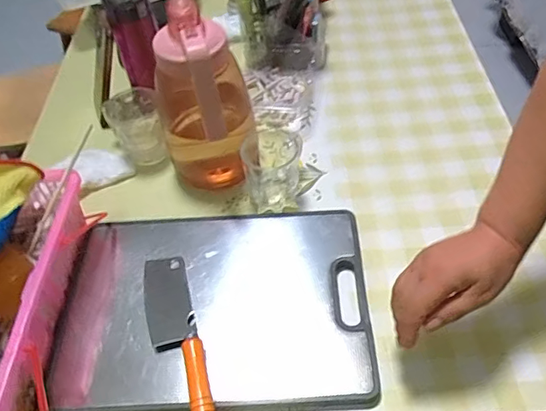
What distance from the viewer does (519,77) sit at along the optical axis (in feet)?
5.584

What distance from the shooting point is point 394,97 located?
31.54 inches

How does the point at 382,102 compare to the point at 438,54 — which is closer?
the point at 382,102

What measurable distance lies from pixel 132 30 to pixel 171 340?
41.8 centimetres

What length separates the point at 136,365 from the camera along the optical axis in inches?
20.76

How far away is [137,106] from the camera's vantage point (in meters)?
0.728

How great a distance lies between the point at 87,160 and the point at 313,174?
13.04 inches

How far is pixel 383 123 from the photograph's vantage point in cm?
76.8

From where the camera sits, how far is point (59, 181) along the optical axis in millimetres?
604

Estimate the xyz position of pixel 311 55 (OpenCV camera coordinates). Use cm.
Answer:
(6.7, -26.4, 84.3)

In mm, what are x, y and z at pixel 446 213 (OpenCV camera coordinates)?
(233, 10, 641)

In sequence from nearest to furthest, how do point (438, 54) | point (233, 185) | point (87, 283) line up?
point (87, 283) < point (233, 185) < point (438, 54)

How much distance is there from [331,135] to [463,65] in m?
0.299

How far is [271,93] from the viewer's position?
0.811m

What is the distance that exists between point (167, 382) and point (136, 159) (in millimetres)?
341

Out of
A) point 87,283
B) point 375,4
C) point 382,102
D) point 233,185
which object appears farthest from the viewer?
point 375,4

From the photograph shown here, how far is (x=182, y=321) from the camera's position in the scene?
0.545 m

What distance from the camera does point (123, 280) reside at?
0.597 metres

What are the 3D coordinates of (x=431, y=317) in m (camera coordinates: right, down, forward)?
(0.142, 0.100, 0.429)

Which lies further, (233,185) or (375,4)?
(375,4)

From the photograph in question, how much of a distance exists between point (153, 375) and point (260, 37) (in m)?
0.614

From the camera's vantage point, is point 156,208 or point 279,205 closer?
point 279,205

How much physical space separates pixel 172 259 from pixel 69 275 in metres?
0.123
